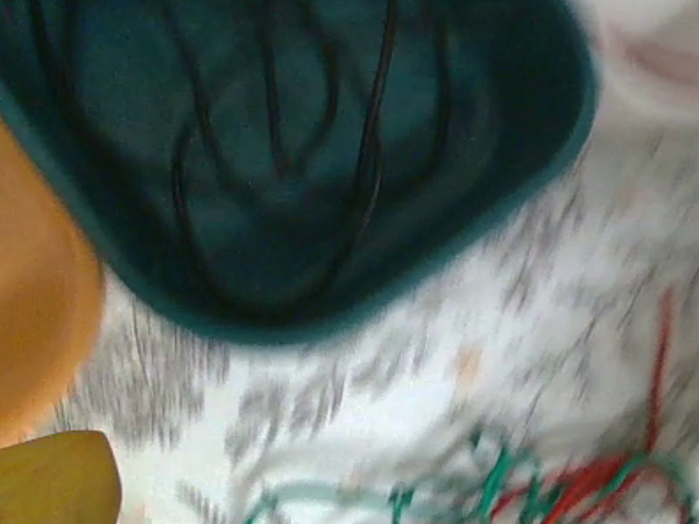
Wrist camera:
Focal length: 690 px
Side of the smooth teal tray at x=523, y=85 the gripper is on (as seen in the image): left
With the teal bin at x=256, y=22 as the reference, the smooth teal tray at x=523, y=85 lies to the right in the picture.
